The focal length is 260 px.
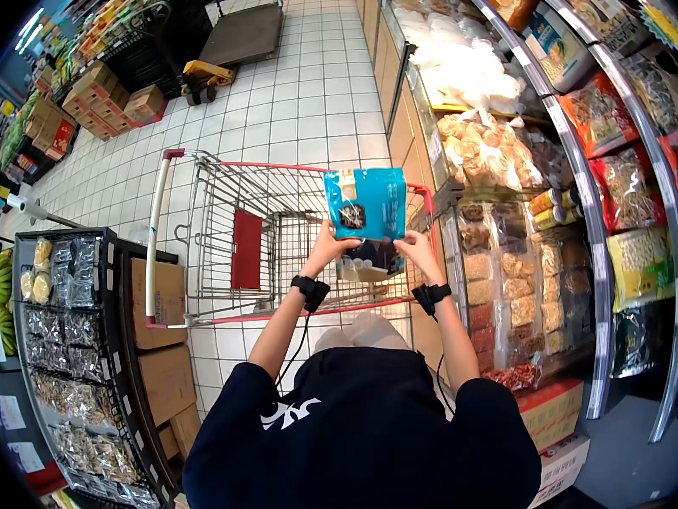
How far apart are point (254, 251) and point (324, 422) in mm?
727

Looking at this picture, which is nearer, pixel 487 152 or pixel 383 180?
pixel 383 180

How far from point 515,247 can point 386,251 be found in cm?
46.6

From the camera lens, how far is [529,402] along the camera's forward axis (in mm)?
604

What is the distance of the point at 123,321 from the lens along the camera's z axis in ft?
3.111

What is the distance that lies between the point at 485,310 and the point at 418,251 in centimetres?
38.1

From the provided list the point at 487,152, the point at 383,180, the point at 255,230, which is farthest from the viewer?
the point at 255,230

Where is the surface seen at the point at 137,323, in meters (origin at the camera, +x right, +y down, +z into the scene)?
(-1.048, 0.356, 1.014)

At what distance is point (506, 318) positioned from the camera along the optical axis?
71.6cm

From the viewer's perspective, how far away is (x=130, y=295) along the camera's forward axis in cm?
101.0

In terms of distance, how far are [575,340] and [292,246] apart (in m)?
1.266

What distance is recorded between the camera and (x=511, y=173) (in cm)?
68.8

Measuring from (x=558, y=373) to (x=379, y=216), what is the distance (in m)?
0.881

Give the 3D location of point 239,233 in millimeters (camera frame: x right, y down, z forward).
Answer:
(-329, -68, 819)

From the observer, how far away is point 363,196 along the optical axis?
57.0cm

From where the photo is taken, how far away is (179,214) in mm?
1682

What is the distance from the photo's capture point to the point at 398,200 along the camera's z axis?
586 millimetres

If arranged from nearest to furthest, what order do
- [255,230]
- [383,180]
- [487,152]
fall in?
1. [383,180]
2. [487,152]
3. [255,230]

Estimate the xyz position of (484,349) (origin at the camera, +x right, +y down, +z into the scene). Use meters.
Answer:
(0.451, 0.300, 0.689)

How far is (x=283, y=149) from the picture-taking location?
1.720 metres

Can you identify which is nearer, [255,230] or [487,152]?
[487,152]

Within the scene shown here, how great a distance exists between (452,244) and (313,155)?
1.247 m
